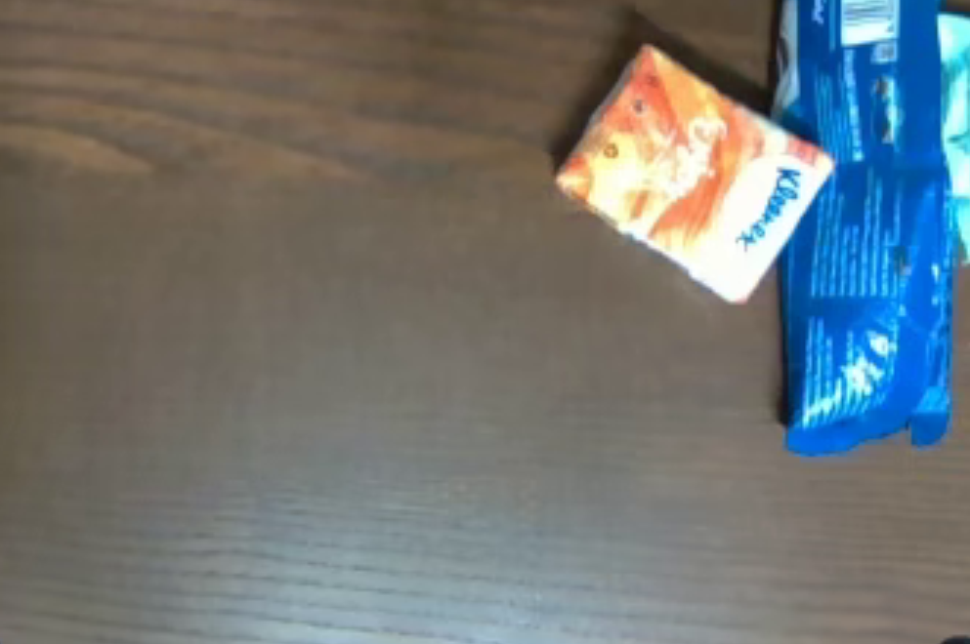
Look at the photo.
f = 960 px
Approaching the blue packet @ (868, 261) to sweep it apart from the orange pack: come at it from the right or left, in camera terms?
left
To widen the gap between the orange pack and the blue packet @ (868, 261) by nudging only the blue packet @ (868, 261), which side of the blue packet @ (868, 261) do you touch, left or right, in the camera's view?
left
